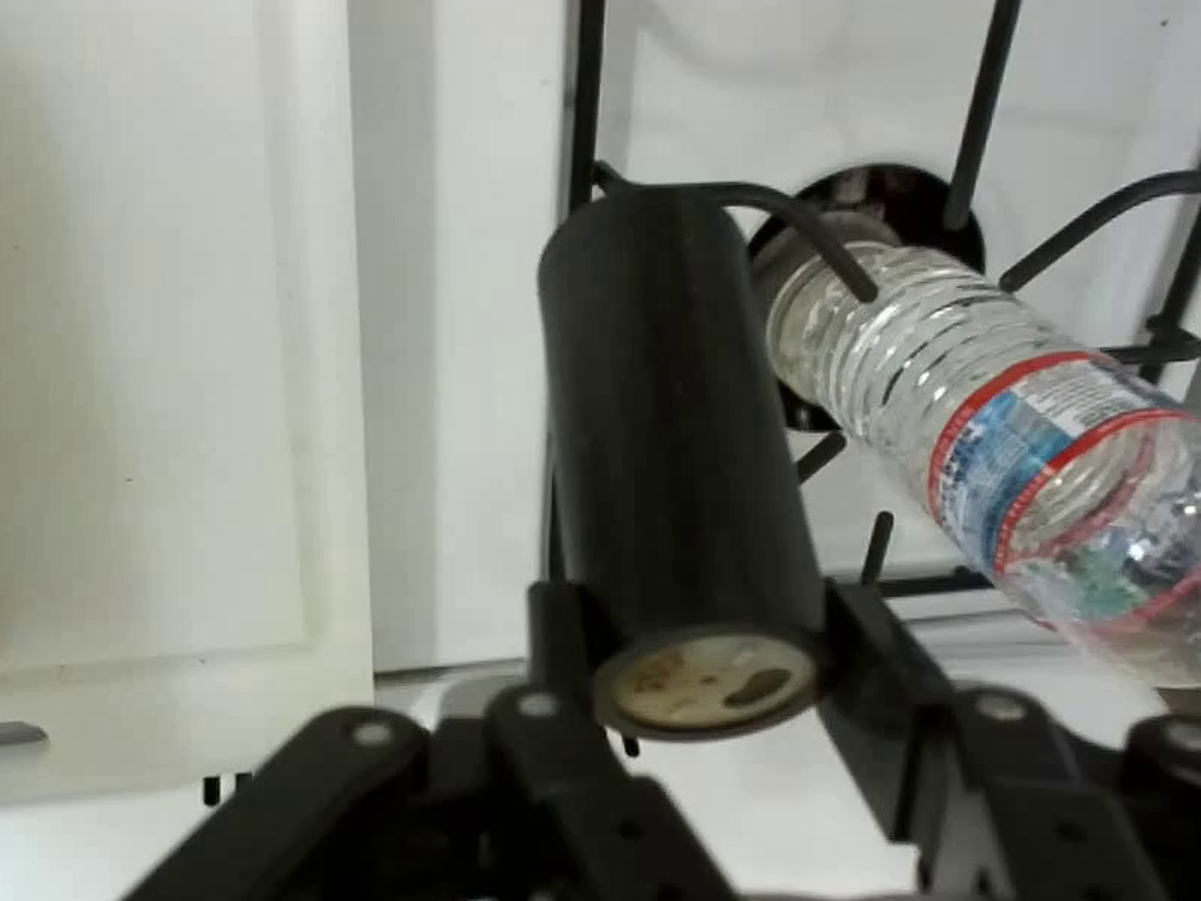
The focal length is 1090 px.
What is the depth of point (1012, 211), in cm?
39.5
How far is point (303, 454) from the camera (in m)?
0.321
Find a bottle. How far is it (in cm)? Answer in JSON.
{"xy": [1104, 501], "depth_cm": 26.2}
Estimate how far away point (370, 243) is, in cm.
33.0
